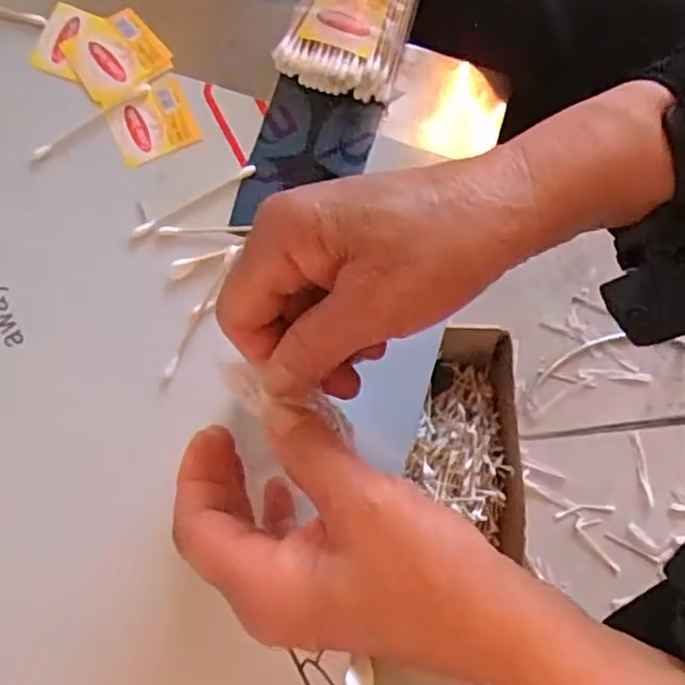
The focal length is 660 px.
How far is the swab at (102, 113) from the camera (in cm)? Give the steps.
Opposite edges: (30, 160), (149, 85)
Actual size ≈ 7.5 cm
Size in the image = √((149 - 30)² + (160 - 85)²) = 141 px
Depth = focal length · actual size / size in the image = 660 · 7.5 / 141 = 35.1 cm
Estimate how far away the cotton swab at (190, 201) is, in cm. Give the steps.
Opposite edges: (131, 235), (254, 166)
Actual size ≈ 7.4 cm
Size in the image = √((254 - 131)² + (235 - 166)²) = 141 px
Depth = focal length · actual size / size in the image = 660 · 7.4 / 141 = 34.6 cm
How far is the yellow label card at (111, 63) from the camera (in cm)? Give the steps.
Opposite edges: (77, 79), (153, 32)
Actual size ≈ 4.9 cm
Size in the image = √((153 - 77)² + (79 - 32)²) = 89 px
Depth = focal length · actual size / size in the image = 660 · 4.9 / 89 = 36.3 cm
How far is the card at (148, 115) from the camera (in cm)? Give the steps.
Opposite edges: (113, 137), (189, 103)
Actual size ≈ 4.5 cm
Size in the image = √((189 - 113)² + (137 - 103)²) = 83 px
Depth = focal length · actual size / size in the image = 660 · 4.5 / 83 = 35.8 cm
